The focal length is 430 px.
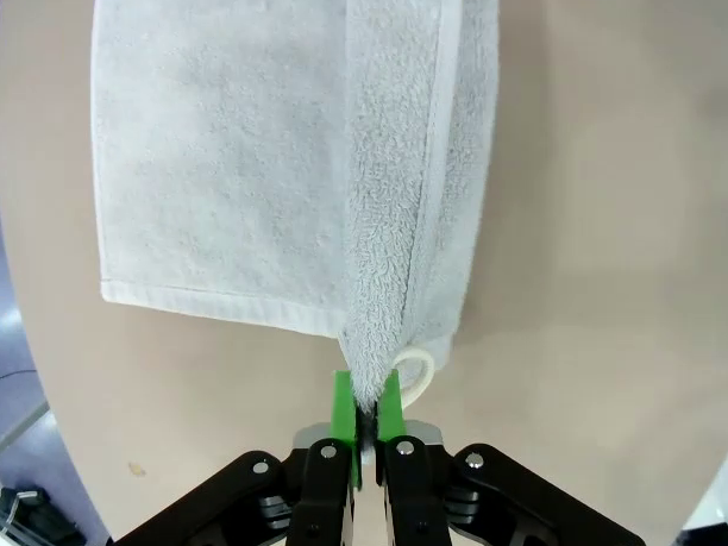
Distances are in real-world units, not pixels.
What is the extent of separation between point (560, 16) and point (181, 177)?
218 mm

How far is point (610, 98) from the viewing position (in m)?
0.176

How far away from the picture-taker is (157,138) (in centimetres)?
22.1

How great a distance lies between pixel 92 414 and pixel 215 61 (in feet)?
1.009

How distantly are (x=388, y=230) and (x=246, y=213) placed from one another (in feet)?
0.402

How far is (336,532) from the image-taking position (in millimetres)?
76

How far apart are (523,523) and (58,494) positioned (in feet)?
10.097

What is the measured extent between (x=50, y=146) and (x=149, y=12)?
0.393 ft

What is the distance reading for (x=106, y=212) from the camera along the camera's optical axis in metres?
0.243

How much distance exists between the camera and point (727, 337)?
0.201m

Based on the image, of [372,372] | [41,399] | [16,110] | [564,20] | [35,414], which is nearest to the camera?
[372,372]

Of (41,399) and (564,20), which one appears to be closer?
(564,20)

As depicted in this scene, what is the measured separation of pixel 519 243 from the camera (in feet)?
0.685

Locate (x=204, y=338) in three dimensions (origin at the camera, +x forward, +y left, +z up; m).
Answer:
(0.261, 0.102, -0.041)

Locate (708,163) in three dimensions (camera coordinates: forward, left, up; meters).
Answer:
(0.174, -0.184, 0.060)

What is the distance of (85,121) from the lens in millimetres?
226

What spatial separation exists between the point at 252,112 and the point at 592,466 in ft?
1.006

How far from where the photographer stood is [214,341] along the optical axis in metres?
0.260

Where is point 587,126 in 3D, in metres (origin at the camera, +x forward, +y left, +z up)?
(0.183, -0.108, 0.072)

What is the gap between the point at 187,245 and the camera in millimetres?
240

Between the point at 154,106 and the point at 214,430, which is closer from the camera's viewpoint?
the point at 154,106

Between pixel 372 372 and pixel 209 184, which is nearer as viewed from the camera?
pixel 372 372

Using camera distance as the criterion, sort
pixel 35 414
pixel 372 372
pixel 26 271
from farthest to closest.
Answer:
pixel 35 414 → pixel 26 271 → pixel 372 372
